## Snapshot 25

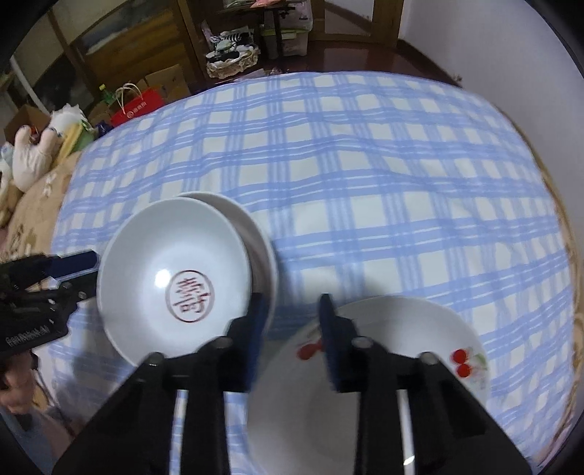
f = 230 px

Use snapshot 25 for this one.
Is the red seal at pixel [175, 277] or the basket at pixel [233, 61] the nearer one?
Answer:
The nearer one is the red seal.
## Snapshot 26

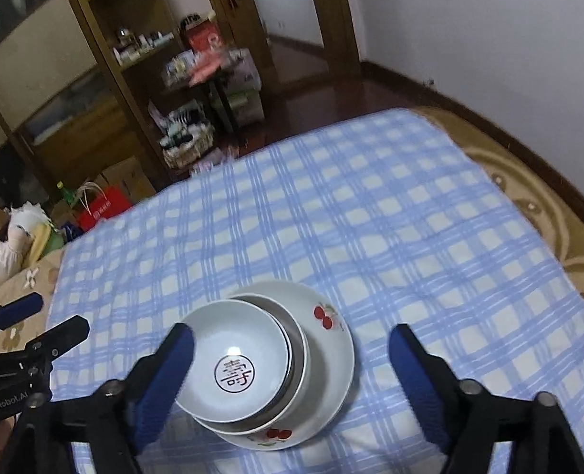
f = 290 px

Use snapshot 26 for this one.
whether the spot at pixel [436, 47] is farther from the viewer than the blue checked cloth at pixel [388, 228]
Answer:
Yes
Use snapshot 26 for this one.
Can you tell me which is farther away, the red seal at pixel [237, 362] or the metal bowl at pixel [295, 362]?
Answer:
The red seal, it's more distant.
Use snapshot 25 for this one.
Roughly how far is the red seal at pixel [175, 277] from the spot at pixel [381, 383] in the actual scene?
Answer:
Looks like 15.9 cm.
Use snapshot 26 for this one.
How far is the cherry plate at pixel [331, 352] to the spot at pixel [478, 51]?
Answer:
I'd say 142.3 cm.
